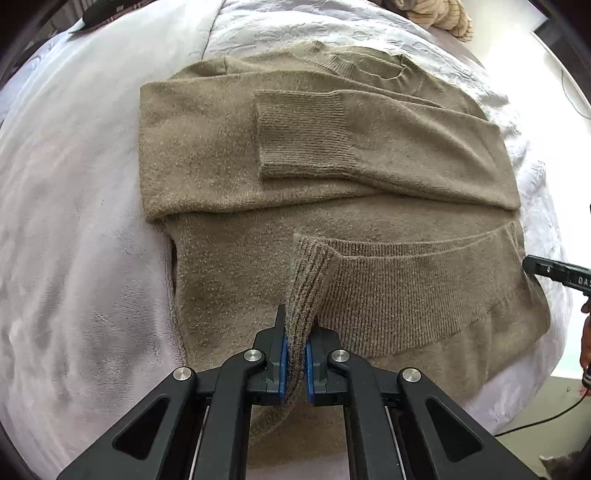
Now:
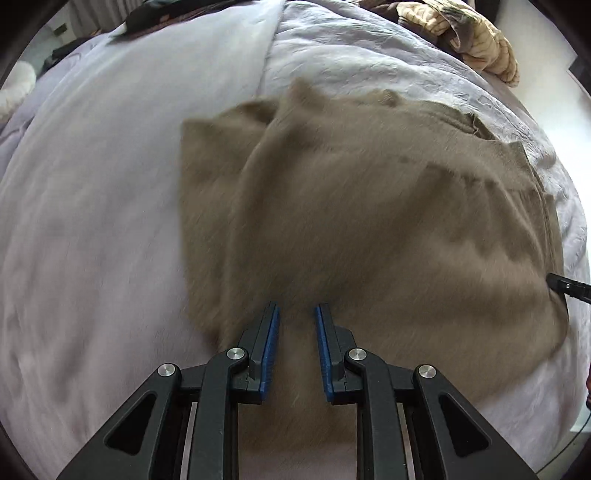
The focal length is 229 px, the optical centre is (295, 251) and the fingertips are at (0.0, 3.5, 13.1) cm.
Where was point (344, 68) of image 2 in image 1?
[277, 29]
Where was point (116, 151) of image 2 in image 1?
[88, 121]
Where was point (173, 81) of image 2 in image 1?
[133, 59]
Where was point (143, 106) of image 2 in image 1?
[108, 83]
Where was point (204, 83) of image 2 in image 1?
[158, 56]
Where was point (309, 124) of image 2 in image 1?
[242, 73]
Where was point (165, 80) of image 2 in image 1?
[125, 60]
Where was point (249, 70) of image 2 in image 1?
[197, 40]
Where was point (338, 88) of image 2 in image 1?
[271, 45]
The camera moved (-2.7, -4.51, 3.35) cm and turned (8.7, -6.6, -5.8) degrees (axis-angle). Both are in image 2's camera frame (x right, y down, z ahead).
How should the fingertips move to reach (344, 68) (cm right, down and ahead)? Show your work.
In image 1: (277, 29)
Lens distortion: too large to triangulate
Depth ≈ 19.0 cm
Right of the camera ≈ 5.4 cm
Down from the camera ≈ -20.4 cm
From the fingertips = (right, down, depth) - fingertips = (5.4, -20.4, 19.0) - (0.0, 3.5, 13.1) = (5.4, -23.9, 5.9) cm
Would closing now pinch that exact spot? no
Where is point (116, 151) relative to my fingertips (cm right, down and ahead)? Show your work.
In image 1: (88, 121)
Lens distortion: too large to triangulate
Depth ≈ 14.0 cm
Right of the camera ≈ -15.8 cm
Down from the camera ≈ -8.9 cm
From the fingertips = (right, down, depth) - fingertips = (-15.8, -8.9, 14.0) - (0.0, 3.5, 13.1) = (-15.8, -12.4, 0.9) cm
Would closing now pinch that exact spot? no
